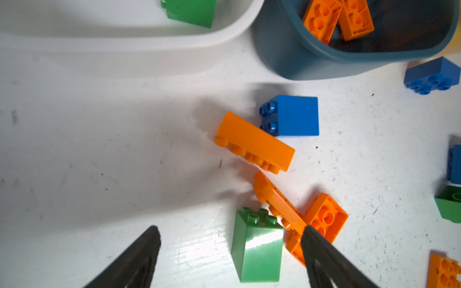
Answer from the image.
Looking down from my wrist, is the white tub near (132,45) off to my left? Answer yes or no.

Yes

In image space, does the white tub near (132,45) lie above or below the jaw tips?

Above

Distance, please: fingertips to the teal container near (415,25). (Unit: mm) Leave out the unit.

238

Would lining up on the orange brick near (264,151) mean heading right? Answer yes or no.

Yes

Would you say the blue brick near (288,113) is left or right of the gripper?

right

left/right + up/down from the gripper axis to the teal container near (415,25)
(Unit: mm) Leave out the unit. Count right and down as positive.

(176, -110)

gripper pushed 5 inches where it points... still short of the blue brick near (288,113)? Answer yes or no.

No

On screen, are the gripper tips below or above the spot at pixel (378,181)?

Below

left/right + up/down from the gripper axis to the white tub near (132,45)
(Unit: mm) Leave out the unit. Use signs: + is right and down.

(-46, -91)

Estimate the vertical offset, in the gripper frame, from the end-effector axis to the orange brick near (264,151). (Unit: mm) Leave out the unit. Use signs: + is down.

-23

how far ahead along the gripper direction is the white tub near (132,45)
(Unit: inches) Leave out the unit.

1.1

